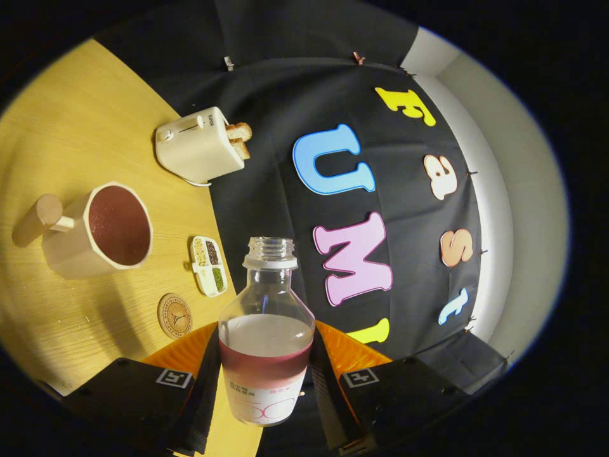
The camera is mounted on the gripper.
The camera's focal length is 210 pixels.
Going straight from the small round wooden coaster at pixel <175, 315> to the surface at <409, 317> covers 960 millimeters.
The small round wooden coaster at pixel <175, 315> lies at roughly 240 millimeters from the camera.
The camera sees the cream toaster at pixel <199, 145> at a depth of 331 millimeters.
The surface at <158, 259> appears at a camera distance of 264 millimeters.
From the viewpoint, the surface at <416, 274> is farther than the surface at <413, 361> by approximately 741 millimeters.
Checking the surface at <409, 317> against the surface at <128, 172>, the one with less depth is the surface at <128, 172>.
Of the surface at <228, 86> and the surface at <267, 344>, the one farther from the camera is the surface at <228, 86>.
